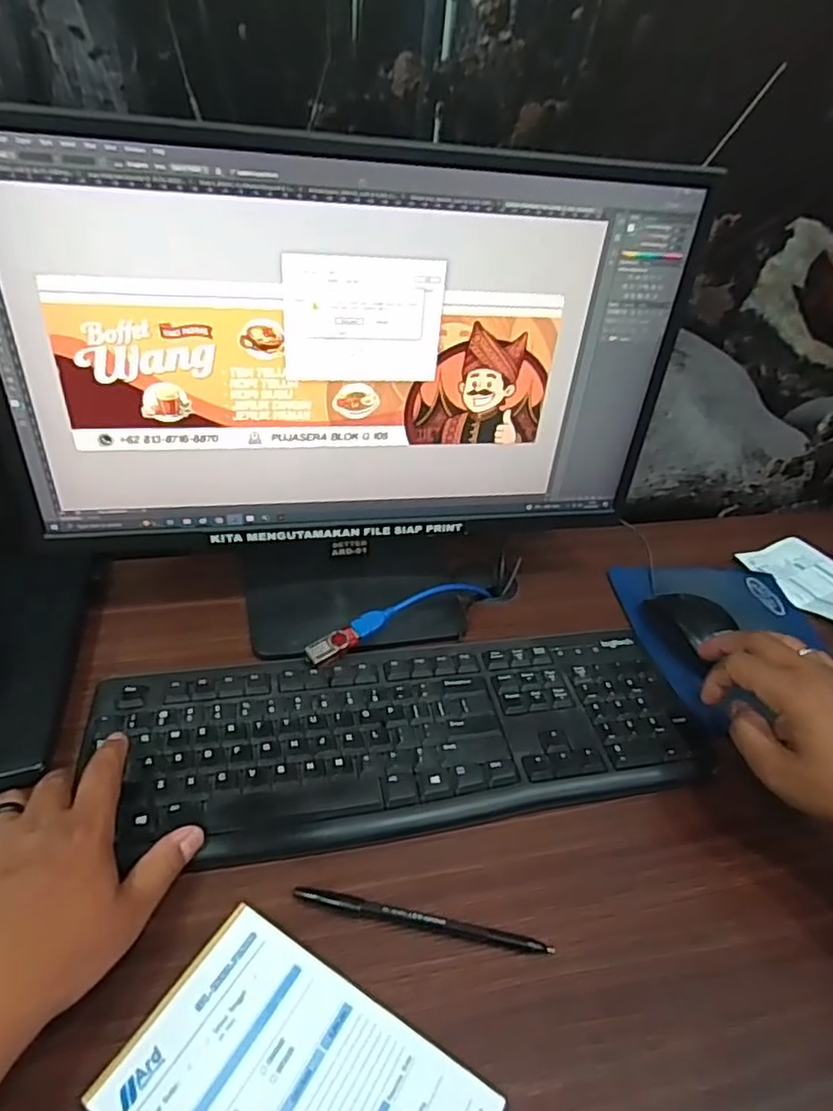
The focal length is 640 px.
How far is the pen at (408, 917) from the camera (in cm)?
37.0
